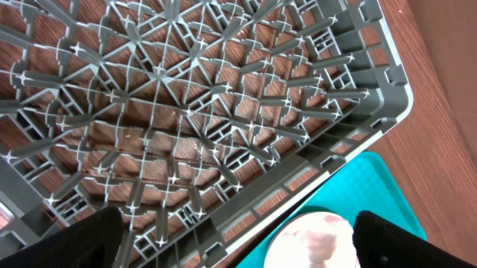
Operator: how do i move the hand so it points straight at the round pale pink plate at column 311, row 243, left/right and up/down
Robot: 127mm right and 281mm down
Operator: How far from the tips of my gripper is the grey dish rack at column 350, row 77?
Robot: 374mm
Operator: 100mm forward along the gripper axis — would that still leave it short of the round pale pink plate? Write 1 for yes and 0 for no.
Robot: 1
